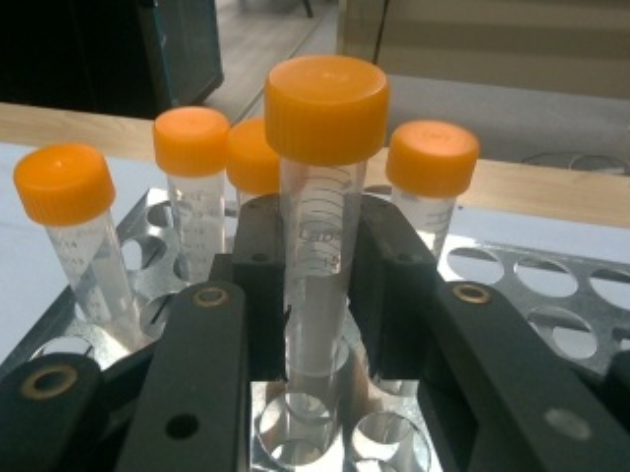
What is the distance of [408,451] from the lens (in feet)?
0.342

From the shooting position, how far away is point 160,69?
4.621 ft

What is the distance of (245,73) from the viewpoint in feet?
7.401

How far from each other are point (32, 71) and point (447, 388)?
4.939ft

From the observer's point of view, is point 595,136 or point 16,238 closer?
point 16,238

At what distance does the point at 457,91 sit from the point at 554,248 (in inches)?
81.38

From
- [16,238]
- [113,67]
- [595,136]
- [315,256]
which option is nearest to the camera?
[315,256]

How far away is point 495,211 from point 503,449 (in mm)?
267

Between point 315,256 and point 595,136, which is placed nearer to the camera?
point 315,256

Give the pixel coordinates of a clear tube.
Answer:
(319, 244)

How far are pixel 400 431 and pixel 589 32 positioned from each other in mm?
1409

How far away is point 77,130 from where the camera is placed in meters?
0.407

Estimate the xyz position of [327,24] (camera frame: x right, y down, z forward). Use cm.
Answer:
(8.4, -146.2, 295.9)

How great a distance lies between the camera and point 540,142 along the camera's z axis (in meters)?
1.772

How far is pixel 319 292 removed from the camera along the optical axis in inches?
3.48

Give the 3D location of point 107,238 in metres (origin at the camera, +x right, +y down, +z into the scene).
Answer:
(-0.055, 0.001, 0.110)

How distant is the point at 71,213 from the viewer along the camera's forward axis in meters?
0.097

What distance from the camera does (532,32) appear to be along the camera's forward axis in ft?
3.967
